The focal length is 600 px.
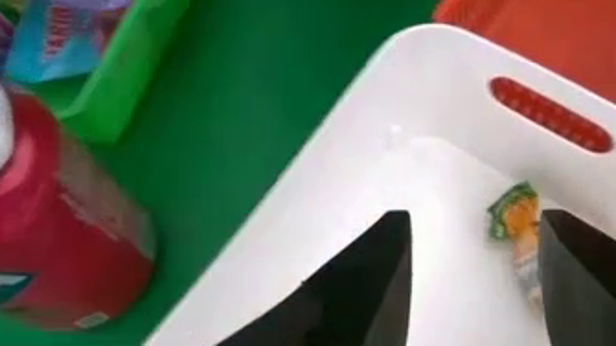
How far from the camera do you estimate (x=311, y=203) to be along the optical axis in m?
0.239

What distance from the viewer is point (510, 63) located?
8.92 inches

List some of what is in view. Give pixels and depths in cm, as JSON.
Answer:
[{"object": "white tray", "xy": [414, 172], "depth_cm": 29.1}]

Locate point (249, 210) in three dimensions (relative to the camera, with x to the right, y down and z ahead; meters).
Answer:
(-0.027, 0.018, 0.297)

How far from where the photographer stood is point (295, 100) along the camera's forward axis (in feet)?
1.051

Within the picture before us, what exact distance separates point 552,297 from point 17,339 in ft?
0.850

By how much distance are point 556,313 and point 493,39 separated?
26.2cm

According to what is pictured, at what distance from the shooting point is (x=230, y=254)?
0.202 meters

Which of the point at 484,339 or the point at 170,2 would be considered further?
the point at 170,2

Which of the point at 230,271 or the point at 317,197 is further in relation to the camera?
the point at 317,197

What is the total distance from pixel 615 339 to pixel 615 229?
21.1 cm

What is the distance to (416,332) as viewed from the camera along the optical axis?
0.261 metres

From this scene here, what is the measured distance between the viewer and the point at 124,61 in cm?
29.1

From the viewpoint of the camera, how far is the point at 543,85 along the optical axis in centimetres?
22.5

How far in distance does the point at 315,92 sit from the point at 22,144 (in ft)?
0.535

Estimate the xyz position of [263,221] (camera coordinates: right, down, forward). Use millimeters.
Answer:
(-14, 16, 207)

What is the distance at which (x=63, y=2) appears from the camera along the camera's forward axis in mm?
312

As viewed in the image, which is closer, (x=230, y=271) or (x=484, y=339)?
(x=230, y=271)
